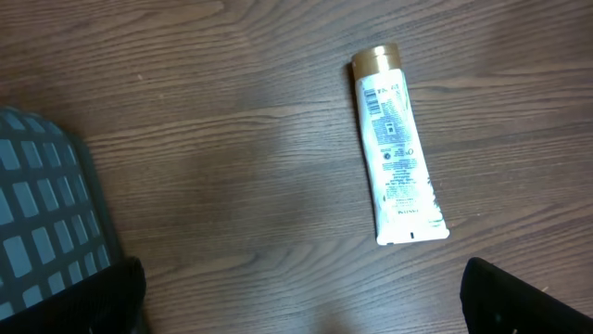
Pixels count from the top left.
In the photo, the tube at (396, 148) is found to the right of the gripper.
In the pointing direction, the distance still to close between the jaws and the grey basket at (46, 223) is 11.0 cm.
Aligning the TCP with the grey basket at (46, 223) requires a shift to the left.
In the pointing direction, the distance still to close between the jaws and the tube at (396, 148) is 21.2 cm.
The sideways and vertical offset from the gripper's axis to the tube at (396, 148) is 10.0 cm right and 4.5 cm down.
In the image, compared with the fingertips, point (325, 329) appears lower.
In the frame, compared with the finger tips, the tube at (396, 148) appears higher.
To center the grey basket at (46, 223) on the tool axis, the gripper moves 18.7 cm left and 6.3 cm down.
